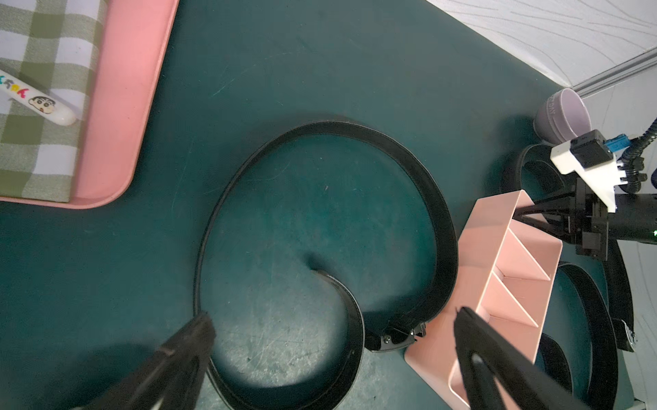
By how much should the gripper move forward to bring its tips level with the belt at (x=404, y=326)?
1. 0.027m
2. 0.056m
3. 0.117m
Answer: 3.
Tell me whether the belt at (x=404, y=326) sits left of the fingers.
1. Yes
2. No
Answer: 2.
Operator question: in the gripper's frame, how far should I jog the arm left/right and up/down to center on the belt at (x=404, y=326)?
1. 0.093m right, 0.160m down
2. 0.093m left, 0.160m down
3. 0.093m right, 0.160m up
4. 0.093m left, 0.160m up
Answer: 1.
